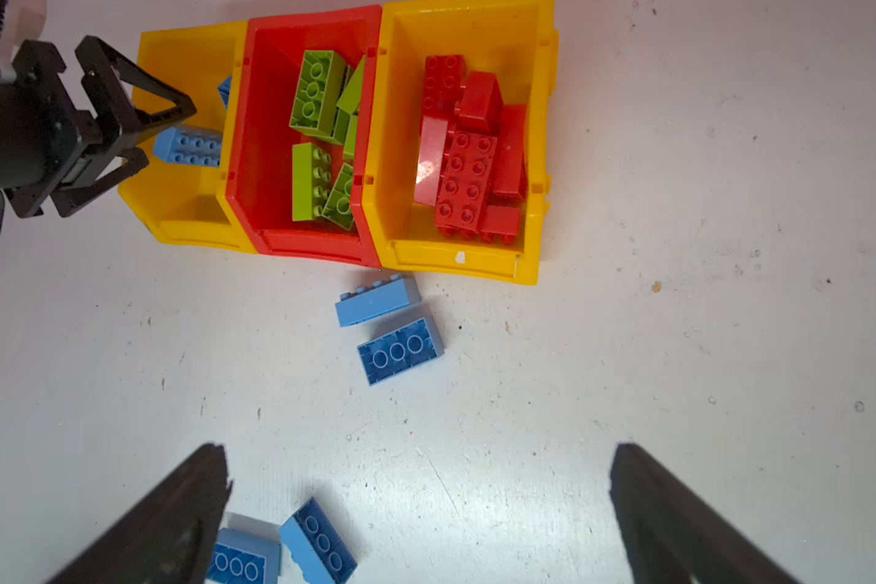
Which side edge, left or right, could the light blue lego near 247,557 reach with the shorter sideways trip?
left
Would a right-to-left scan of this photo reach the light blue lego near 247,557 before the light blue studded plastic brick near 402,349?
no
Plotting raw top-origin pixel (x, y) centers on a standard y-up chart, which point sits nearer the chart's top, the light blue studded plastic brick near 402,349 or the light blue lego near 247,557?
the light blue lego
